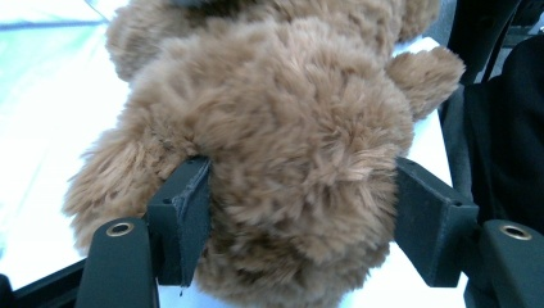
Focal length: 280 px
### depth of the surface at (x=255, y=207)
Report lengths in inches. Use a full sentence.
Along the camera's viewing axis, the surface at (x=255, y=207) is 3.3 in out.

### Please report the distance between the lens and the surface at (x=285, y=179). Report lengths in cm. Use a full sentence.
In camera coordinates, the surface at (x=285, y=179) has a depth of 8.2 cm.

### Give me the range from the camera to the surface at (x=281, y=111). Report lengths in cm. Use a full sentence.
The surface at (x=281, y=111) appears at a camera distance of 8.5 cm.

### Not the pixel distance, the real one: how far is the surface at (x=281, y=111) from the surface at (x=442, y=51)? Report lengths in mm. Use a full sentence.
The direct distance between the surface at (x=281, y=111) and the surface at (x=442, y=51) works out to 137 mm.

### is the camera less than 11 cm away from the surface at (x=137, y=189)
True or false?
True.

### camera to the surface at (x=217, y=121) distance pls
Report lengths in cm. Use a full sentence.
From the viewpoint of this photo, the surface at (x=217, y=121) is 8.7 cm away.

